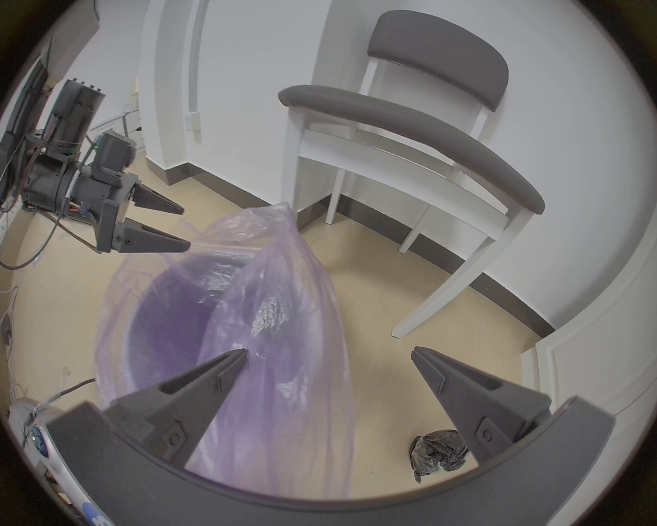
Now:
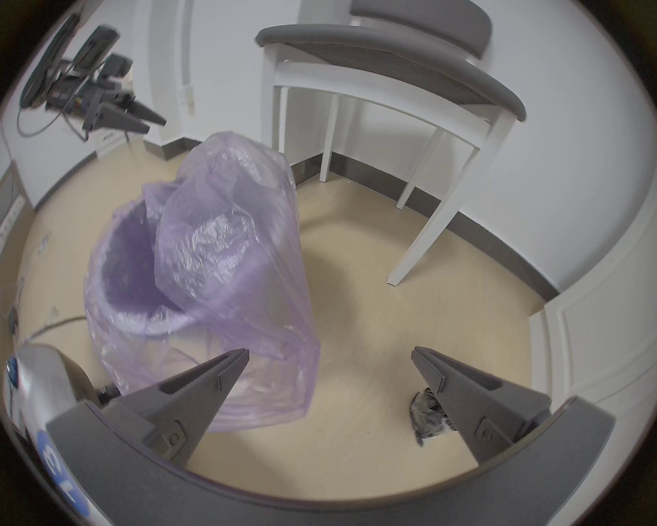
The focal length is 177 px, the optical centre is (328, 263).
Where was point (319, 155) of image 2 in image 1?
[327, 197]
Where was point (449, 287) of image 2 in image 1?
[448, 334]
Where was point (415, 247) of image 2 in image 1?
[421, 311]
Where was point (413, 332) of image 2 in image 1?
[414, 382]
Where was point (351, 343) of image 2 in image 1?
[359, 396]
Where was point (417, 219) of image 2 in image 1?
[420, 264]
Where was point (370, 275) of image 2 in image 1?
[376, 328]
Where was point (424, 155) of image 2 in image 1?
[430, 206]
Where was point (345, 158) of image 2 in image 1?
[351, 199]
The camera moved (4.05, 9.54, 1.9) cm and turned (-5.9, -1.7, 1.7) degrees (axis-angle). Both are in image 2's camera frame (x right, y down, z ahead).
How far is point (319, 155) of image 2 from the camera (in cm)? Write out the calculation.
Match in image 1: (327, 197)
Lens distortion: too large to triangulate
Depth ≈ 65.8 cm
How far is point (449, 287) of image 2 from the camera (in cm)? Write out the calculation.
Match in image 1: (448, 334)
Lens distortion: too large to triangulate
Depth ≈ 46.7 cm
